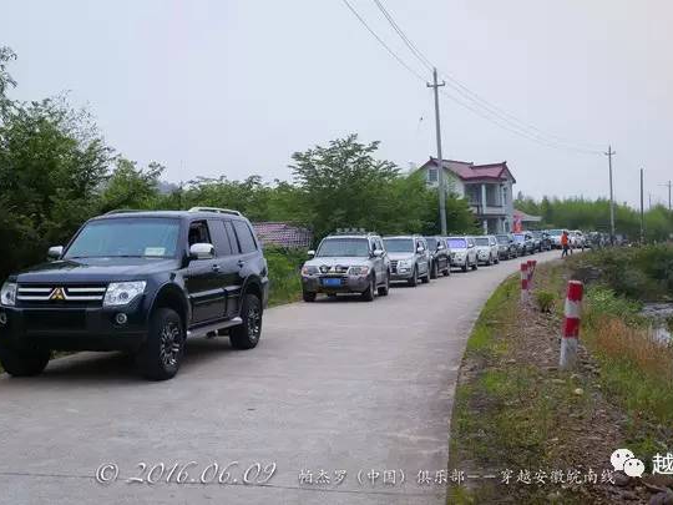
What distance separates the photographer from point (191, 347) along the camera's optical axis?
11799 mm

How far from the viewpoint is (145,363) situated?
8695 millimetres

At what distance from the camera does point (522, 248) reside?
58398mm

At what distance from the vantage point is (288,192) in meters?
37.1

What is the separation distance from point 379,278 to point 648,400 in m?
14.7

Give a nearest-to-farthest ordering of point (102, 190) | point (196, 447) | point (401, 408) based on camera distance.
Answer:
point (196, 447) < point (401, 408) < point (102, 190)

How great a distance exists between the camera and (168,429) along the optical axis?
6.74m

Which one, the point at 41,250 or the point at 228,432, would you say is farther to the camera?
the point at 41,250

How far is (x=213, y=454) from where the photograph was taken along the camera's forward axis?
5.99m

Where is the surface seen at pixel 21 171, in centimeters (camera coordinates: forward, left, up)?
(1304, 491, 127)

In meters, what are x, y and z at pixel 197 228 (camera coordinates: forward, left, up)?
(10.46, 1.75, 0.30)

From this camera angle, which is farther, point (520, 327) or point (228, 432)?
point (520, 327)

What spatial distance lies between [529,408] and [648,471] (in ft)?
5.04

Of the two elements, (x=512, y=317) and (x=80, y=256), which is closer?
(x=80, y=256)

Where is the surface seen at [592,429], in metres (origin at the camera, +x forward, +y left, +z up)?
(6.19, -1.93, -1.33)

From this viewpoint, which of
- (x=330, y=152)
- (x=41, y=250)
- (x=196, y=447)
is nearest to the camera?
(x=196, y=447)

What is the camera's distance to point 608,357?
421 inches

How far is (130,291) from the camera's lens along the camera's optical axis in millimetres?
8518

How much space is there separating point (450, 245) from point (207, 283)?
29.8m

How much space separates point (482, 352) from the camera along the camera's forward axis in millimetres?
10681

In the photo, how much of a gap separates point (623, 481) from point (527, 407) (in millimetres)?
1810

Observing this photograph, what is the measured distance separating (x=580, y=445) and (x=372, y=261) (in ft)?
51.5

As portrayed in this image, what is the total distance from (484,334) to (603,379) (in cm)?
411
